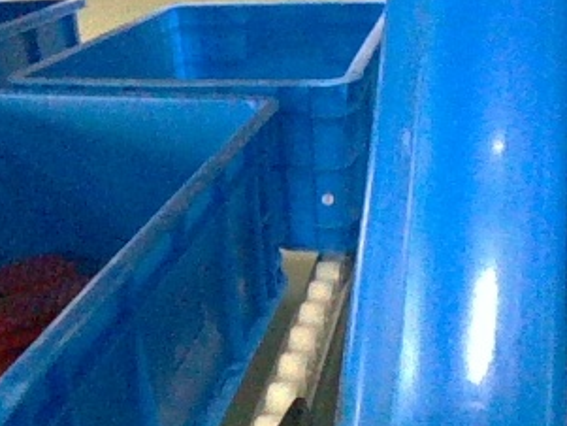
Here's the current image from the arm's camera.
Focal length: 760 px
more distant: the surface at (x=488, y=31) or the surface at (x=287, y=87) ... The surface at (x=287, y=87).
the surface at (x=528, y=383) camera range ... 2.7 in.
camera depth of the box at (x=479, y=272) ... 2.9 in.
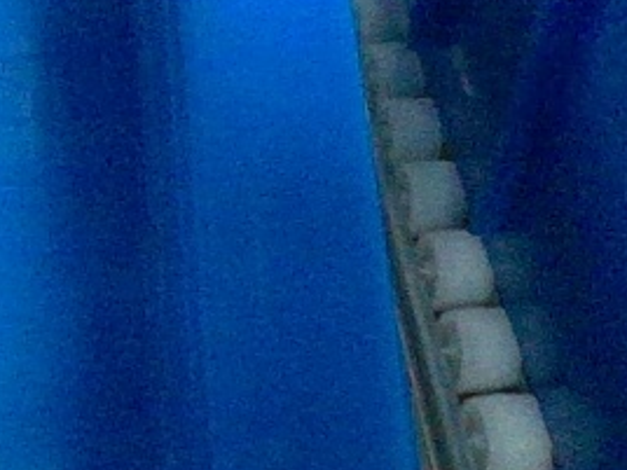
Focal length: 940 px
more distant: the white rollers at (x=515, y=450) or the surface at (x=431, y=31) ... The surface at (x=431, y=31).
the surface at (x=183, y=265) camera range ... 3.1 in.
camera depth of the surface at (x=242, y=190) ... 3.2 in.
